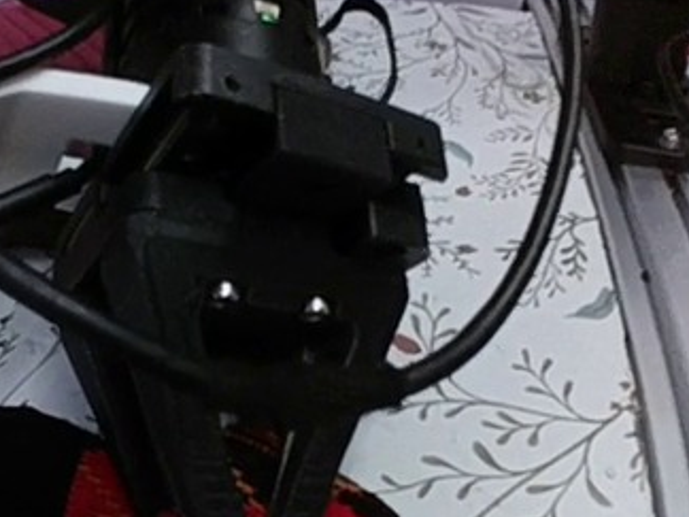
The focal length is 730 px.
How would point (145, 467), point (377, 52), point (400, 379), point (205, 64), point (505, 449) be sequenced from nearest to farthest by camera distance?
point (400, 379)
point (205, 64)
point (145, 467)
point (505, 449)
point (377, 52)

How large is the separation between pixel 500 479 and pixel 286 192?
105mm

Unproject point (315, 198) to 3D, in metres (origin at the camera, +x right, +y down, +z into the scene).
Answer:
(-0.006, -0.012, 0.148)

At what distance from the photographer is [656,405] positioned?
21.7cm

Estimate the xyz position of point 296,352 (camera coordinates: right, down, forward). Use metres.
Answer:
(-0.010, 0.021, 0.158)

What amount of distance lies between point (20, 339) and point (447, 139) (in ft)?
0.73

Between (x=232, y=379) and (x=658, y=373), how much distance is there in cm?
18.5

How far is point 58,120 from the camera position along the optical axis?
0.15m

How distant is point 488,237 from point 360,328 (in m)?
0.15

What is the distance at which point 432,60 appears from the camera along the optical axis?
447 mm

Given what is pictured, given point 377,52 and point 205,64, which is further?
point 377,52

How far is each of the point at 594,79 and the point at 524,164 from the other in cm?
10.5

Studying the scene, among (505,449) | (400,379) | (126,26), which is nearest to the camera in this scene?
(400,379)

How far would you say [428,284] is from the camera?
0.866ft

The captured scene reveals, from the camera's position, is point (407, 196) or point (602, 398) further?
point (602, 398)

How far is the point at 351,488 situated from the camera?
0.15m

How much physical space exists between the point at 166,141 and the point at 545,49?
0.40 meters

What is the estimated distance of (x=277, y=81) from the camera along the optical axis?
0.14m

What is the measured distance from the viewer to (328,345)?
0.16 m

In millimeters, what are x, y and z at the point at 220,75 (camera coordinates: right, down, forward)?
(-22, -34, 129)

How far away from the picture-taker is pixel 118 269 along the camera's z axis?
13.6cm

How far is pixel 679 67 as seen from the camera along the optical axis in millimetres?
378

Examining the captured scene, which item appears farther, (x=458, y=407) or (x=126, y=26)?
(x=458, y=407)
